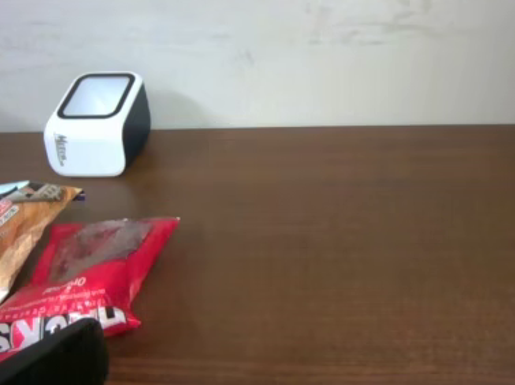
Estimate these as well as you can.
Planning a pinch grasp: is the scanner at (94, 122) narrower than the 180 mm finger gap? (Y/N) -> Y.
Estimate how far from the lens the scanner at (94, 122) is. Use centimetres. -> 48.9
